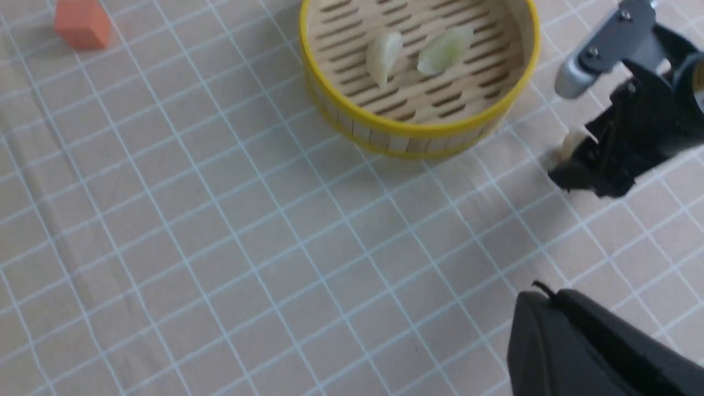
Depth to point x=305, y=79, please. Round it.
approx. 52 centimeters
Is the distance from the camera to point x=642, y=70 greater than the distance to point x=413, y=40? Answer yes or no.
no
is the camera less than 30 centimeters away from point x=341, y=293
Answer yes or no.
no
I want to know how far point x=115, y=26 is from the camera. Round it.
approx. 53 centimeters
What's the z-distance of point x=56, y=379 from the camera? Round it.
approx. 43 centimeters
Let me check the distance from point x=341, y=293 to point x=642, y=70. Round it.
approx. 30 centimeters
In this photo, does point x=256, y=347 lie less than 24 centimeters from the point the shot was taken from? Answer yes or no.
no
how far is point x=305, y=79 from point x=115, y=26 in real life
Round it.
approx. 21 centimeters
